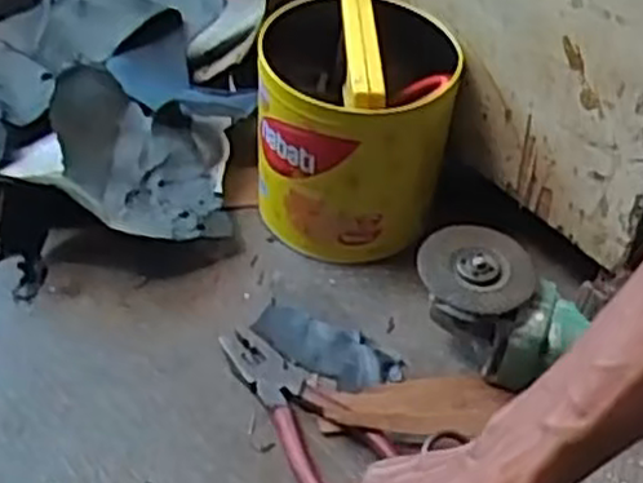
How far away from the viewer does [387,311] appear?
0.693 m

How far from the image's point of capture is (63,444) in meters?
0.599

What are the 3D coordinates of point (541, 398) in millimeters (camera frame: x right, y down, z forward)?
(107, 76, 432)

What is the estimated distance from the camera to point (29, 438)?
1.978 ft

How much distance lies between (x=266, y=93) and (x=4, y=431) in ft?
0.940

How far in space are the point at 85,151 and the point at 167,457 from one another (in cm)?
24.9

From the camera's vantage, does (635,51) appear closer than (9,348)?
Yes

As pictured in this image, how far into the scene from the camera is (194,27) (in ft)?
2.761

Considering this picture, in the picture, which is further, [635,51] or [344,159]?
[344,159]

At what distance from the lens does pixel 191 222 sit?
2.308 ft

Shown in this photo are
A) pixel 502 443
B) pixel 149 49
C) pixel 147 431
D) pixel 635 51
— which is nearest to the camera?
pixel 502 443

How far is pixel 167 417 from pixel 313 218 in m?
0.182

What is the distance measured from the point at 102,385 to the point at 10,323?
89 mm

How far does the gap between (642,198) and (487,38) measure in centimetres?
16.1

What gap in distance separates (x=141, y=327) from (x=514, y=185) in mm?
302

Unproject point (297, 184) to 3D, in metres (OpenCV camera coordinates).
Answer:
(-0.017, -0.043, 0.675)

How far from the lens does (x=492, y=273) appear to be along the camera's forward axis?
0.607m

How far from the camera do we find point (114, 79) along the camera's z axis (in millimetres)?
781

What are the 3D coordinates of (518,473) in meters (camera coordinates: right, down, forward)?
(0.093, 0.109, 0.419)

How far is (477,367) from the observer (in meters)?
0.653

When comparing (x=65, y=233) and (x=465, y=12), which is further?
(x=65, y=233)

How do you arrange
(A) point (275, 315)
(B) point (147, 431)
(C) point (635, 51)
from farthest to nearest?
(A) point (275, 315)
(B) point (147, 431)
(C) point (635, 51)

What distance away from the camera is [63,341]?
665 millimetres
